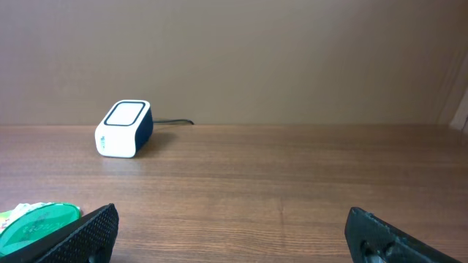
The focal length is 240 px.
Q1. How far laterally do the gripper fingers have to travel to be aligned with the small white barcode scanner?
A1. Around 8.6 inches to the left.

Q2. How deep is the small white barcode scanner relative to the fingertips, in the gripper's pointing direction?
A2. 14.3 inches forward.

